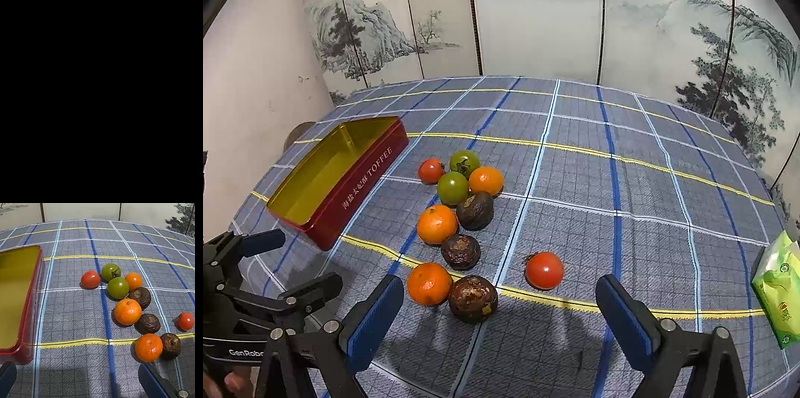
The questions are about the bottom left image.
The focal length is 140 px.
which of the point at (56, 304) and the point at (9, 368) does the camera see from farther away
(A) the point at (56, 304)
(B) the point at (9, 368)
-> A
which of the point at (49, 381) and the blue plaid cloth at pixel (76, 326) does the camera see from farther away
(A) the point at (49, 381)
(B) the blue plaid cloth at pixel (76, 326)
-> B
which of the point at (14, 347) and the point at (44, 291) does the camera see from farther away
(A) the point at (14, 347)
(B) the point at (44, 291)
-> B
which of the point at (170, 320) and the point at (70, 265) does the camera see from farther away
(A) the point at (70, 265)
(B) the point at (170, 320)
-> A
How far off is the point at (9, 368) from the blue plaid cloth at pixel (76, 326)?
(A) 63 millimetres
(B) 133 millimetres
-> B
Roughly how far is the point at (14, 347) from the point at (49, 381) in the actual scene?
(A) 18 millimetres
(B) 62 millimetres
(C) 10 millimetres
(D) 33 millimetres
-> B
